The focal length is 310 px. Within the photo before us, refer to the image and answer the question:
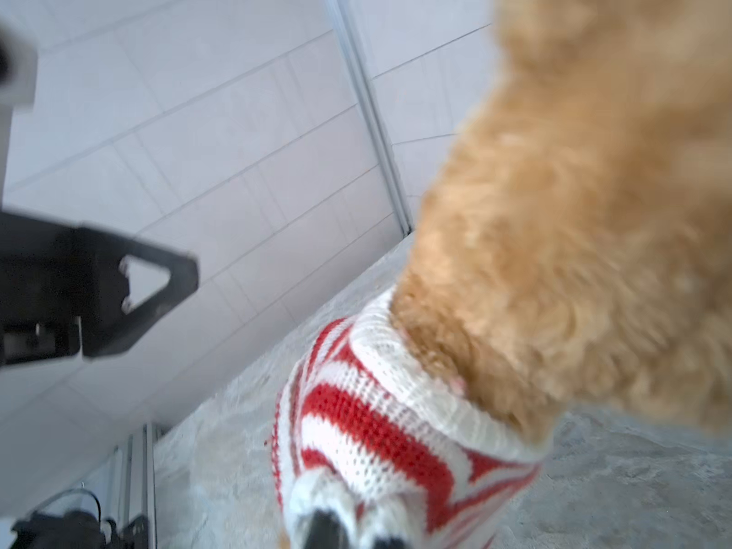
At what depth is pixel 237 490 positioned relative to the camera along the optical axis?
15.73 inches

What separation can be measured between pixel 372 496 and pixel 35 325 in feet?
0.58

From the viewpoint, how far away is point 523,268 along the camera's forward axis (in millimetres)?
75

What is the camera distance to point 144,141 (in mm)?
521

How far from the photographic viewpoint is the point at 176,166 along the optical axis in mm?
552

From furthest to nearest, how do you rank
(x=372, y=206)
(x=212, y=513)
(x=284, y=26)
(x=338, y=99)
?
(x=372, y=206)
(x=338, y=99)
(x=284, y=26)
(x=212, y=513)

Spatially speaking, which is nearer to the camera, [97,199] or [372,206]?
[97,199]

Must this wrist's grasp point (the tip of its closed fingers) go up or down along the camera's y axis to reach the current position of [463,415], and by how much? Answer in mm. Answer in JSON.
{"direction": "up", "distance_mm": 23}

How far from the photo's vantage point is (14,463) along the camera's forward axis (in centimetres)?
47.7

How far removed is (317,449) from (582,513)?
0.32 metres

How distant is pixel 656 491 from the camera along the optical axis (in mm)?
264

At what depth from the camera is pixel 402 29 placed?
0.58m

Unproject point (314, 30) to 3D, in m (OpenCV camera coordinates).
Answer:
(-0.107, -0.451, 0.640)

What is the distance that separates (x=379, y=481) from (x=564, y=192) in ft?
0.23

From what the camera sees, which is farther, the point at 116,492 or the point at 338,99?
the point at 338,99

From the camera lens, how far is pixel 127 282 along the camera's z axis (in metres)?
0.16

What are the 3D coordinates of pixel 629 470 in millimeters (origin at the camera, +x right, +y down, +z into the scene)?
(236, 165, 282)

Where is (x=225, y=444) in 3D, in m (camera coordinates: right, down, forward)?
(-0.229, 0.260, 0.471)

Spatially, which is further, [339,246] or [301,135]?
[339,246]

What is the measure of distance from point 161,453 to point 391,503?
0.63 meters

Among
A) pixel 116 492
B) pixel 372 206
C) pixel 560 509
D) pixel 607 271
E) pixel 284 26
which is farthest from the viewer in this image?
pixel 372 206

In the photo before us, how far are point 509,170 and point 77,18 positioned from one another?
0.68m

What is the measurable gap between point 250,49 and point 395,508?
71.6 cm

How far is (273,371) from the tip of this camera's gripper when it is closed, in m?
0.52

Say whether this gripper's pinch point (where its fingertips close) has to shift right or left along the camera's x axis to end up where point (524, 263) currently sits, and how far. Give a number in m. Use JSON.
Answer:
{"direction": "right", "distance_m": 0.044}

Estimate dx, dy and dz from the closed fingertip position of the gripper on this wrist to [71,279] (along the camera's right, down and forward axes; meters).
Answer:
(-0.146, -0.054, 0.060)

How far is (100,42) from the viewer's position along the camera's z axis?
0.47 metres
